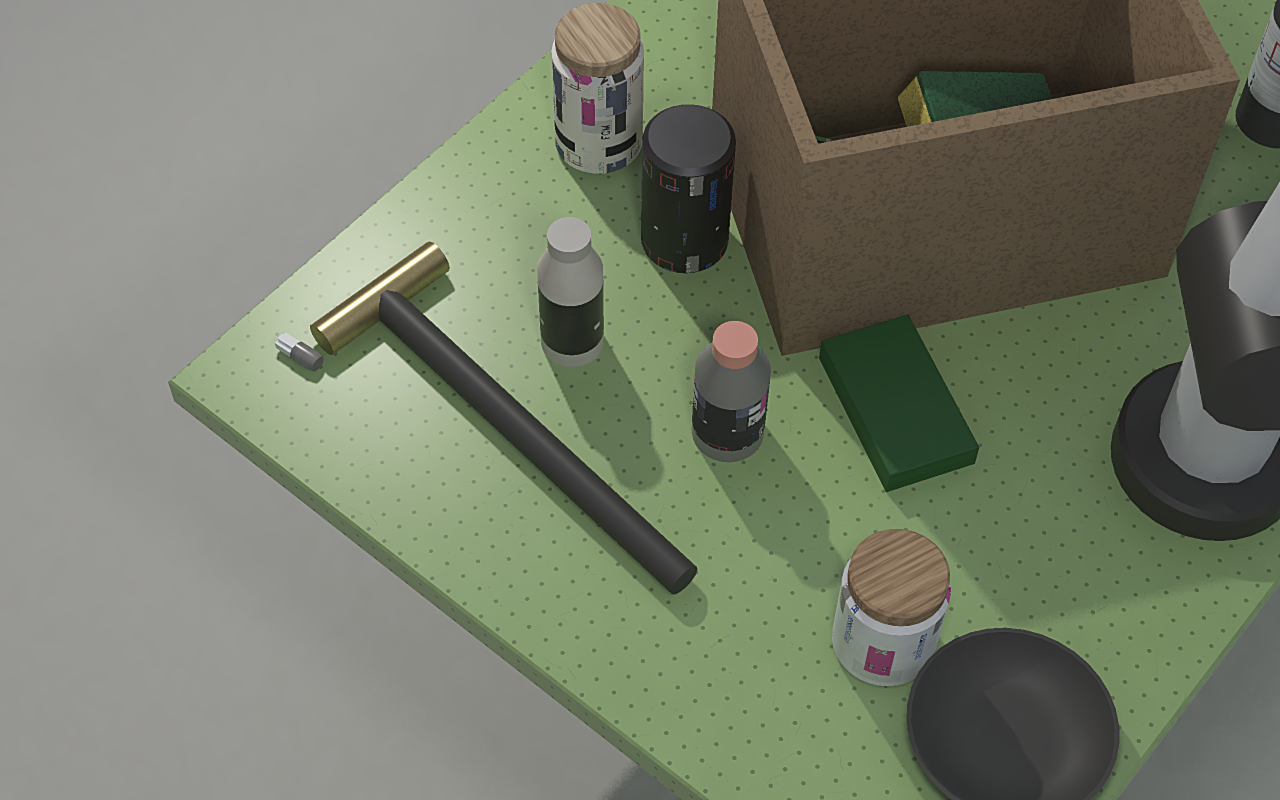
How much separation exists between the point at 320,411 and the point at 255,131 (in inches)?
39.95

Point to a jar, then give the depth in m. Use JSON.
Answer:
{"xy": [598, 88], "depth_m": 1.539}

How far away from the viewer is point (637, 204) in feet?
5.292

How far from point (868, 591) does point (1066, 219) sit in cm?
33.3

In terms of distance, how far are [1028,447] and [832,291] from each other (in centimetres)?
17.8

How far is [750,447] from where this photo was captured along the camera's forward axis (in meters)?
1.481

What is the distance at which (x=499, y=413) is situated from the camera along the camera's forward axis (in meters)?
1.481

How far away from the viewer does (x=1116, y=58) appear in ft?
5.110

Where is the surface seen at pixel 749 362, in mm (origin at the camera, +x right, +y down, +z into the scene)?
(73, -25, 1409)

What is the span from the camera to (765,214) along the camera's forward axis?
149.5 cm

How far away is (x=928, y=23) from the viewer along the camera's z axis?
1563mm

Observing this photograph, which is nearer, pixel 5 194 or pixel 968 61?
pixel 968 61

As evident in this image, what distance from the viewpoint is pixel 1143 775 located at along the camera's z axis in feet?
6.642

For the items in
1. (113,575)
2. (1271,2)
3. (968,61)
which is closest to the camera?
(968,61)

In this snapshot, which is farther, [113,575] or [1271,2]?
[113,575]

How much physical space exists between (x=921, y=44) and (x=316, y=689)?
35.47 inches

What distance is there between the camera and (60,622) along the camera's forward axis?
6.897 ft

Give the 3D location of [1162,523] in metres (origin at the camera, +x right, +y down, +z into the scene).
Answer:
(0.360, 0.085, 1.457)

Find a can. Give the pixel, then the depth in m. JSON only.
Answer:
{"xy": [687, 187], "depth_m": 1.487}
